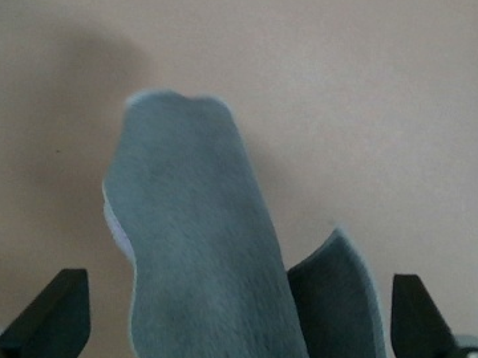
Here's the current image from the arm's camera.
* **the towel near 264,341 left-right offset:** 0.3 inches right.
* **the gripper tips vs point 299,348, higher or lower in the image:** Higher.
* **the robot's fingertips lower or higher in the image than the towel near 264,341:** Higher.
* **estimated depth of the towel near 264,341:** 6.3 inches.
